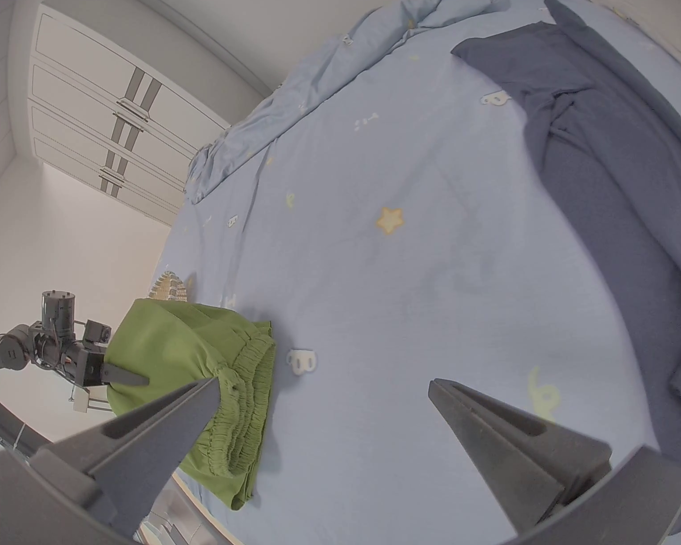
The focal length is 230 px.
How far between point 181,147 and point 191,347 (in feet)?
5.224

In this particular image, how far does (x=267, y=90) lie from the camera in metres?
1.318

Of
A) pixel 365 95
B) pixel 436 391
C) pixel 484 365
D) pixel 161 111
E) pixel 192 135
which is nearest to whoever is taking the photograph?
pixel 436 391

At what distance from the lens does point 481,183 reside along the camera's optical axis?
0.714ft

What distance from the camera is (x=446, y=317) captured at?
0.196 m

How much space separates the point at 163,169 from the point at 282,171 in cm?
156.5

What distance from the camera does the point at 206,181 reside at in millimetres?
845

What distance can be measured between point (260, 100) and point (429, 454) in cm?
190.1

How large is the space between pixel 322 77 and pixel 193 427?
735mm

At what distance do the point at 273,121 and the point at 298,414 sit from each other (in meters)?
0.756

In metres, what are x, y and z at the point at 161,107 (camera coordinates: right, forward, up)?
(-1.002, 0.896, 0.955)

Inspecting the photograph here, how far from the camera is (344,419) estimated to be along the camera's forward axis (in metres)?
0.209

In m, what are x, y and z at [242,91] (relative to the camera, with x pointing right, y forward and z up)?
(-0.625, 1.190, 1.208)

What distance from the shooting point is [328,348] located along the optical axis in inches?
9.97

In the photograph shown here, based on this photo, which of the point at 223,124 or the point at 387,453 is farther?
the point at 223,124

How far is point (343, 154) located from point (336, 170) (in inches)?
1.41

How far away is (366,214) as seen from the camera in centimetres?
29.5

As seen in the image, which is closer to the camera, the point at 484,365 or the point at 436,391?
the point at 436,391

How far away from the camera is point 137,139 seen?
1.051m

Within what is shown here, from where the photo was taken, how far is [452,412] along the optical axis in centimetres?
7.5

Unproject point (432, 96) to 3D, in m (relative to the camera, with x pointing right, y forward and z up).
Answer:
(0.155, 0.304, 0.283)

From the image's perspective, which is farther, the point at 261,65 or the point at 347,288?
the point at 261,65

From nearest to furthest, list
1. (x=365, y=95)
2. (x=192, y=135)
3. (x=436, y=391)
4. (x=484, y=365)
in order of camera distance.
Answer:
(x=436, y=391), (x=484, y=365), (x=365, y=95), (x=192, y=135)
